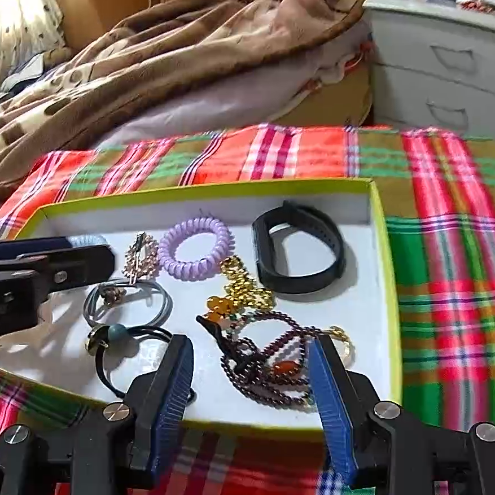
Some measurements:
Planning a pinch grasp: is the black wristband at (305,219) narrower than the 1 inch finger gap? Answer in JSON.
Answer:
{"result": false}
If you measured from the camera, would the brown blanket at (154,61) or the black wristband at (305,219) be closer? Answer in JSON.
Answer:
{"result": "black wristband"}
